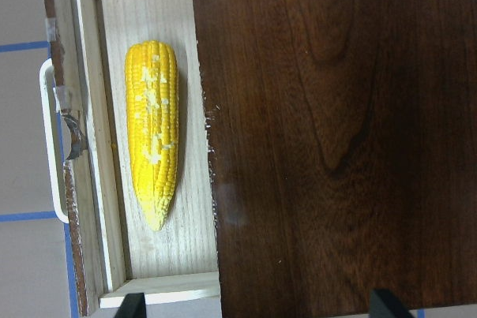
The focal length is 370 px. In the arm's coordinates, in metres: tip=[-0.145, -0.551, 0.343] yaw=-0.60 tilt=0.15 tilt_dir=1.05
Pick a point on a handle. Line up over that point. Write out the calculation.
Handle: pixel (46, 75)
Spot straight below the gripper: (245, 244)
Offset right in the picture: about -0.194 m
Offset up in the picture: about 0.161 m
Picture right, in the arm's axes = (cos(yaw), sin(yaw)) = (cos(-0.60), sin(-0.60)) = (0.825, -0.565)
Picture up, in the arm's axes = (-sin(yaw), cos(yaw)) = (0.565, 0.825)
Move = offset right * picture right + offset up * picture up = -0.194 * (0.825, -0.565) + 0.161 * (0.565, 0.825) = (-0.069, 0.242) m
Goal = tip + move = (-0.145, -0.551) + (-0.069, 0.242) = (-0.214, -0.309) m
Length of the move = sqrt((-0.069)^2 + 0.242^2) = 0.252 m
Lined up already (within 0.02 m)? 0.252 >= 0.02, so no
